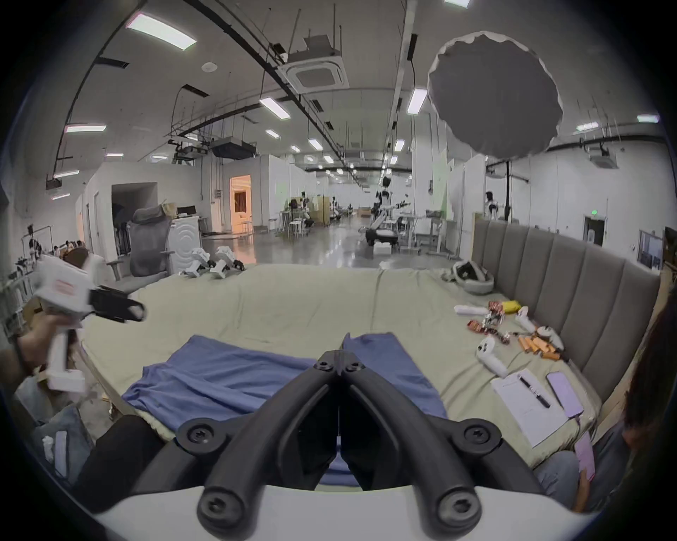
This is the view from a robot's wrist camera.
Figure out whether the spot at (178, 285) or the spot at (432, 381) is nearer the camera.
The spot at (432, 381).

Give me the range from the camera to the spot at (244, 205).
702 cm.

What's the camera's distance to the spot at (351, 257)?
360 cm.

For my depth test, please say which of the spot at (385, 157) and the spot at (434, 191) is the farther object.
The spot at (385, 157).

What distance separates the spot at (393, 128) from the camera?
572 cm.

